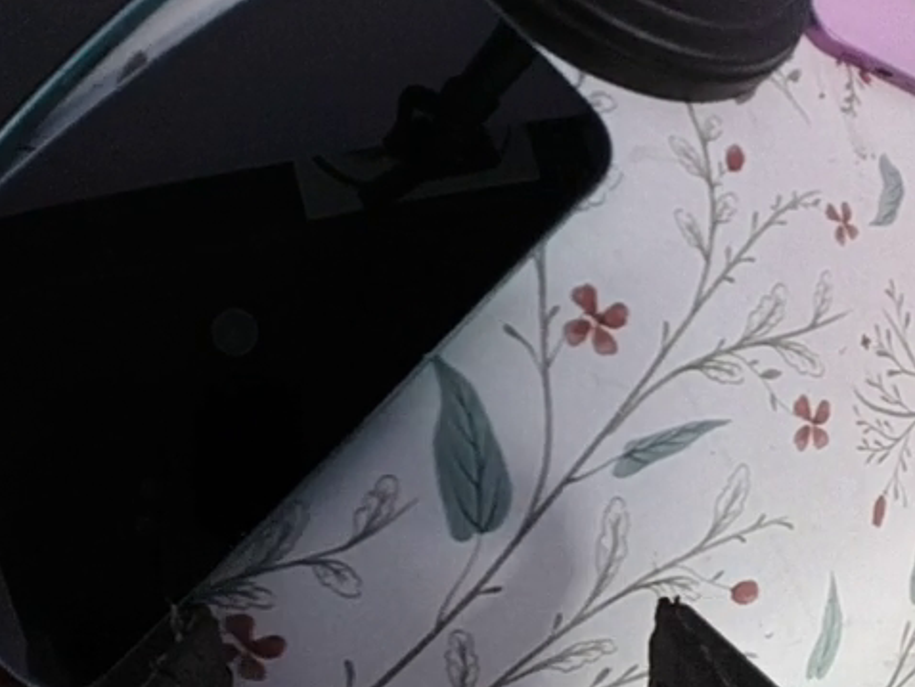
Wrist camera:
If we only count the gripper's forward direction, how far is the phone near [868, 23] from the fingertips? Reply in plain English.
The approach depth from the fingertips to the phone near [868, 23] is about 0.121 meters.
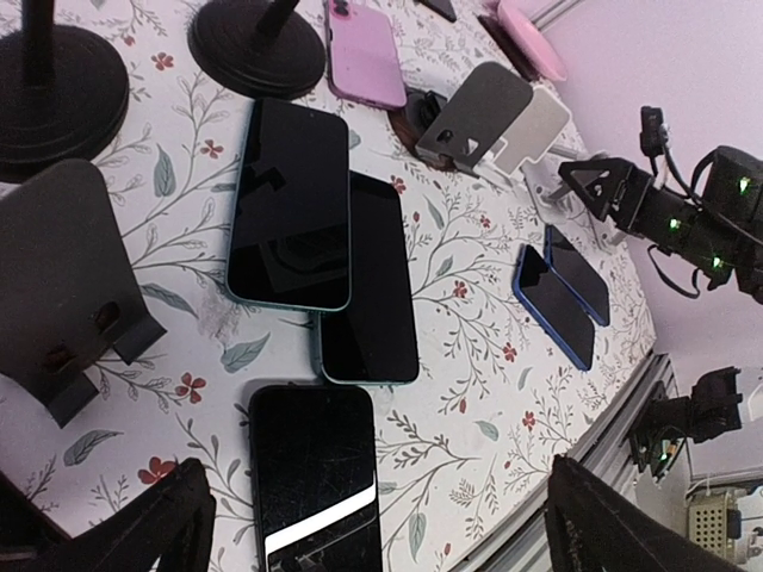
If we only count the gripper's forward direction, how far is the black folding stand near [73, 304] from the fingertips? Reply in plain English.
The approach depth from the fingertips to the black folding stand near [73, 304] is about 0.044 meters.
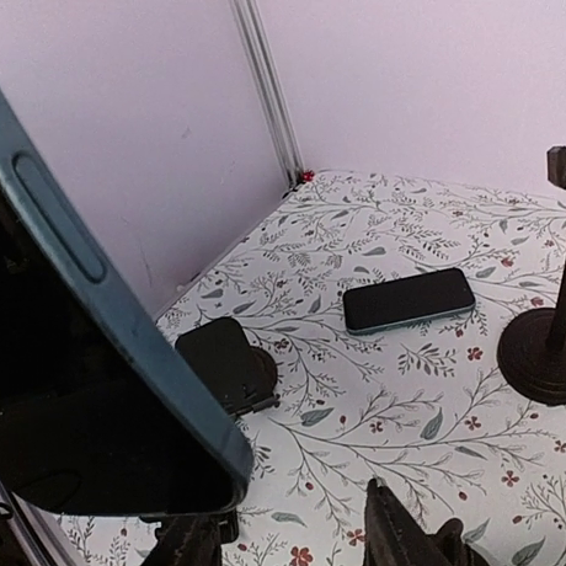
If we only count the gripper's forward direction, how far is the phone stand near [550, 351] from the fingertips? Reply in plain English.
The approach depth from the fingertips to the phone stand near [550, 351] is about 0.218 meters.
